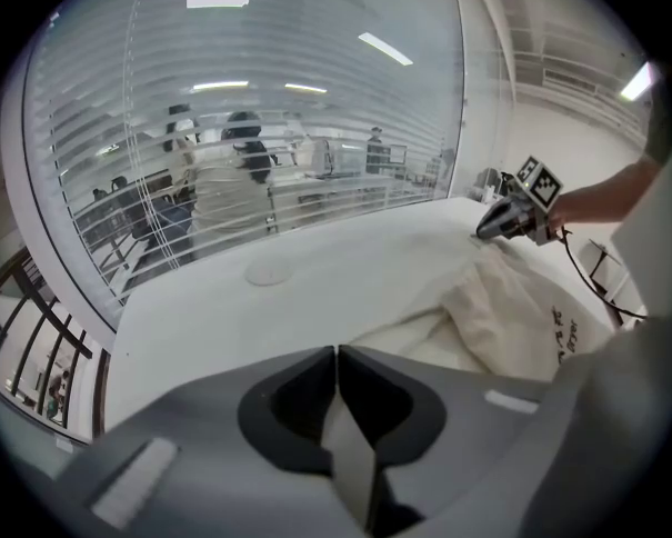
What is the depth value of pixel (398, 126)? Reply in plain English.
It's roughly 0.314 m from the lens.
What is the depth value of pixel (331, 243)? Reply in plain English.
It's roughly 0.247 m from the lens.
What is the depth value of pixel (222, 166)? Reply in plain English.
It's roughly 0.177 m from the lens.
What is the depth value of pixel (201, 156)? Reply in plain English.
It's roughly 0.154 m from the lens.
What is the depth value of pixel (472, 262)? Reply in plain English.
It's roughly 0.226 m from the lens.
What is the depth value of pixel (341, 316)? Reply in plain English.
It's roughly 0.144 m from the lens.
